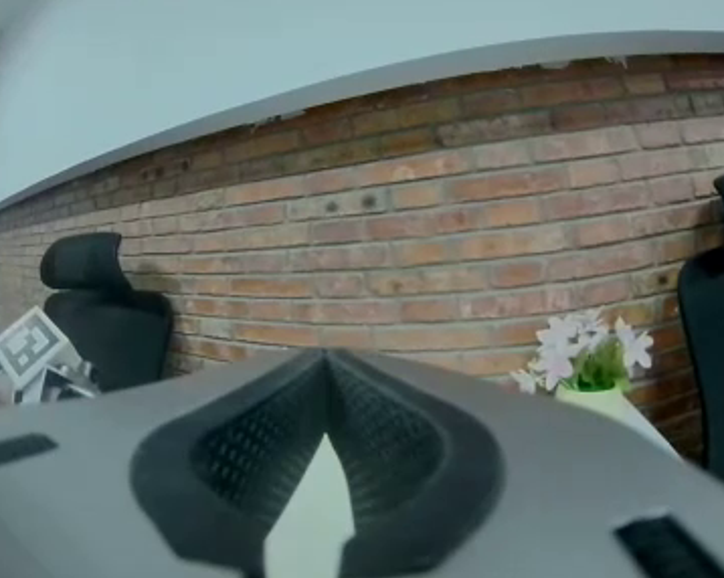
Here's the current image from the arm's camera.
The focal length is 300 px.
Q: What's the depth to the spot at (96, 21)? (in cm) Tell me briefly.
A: The depth is 59.8 cm.
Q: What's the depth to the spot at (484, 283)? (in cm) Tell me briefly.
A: The depth is 62.3 cm.
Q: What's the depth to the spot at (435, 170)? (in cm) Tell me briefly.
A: The depth is 60.1 cm.
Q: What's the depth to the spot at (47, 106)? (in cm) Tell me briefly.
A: The depth is 74.5 cm.
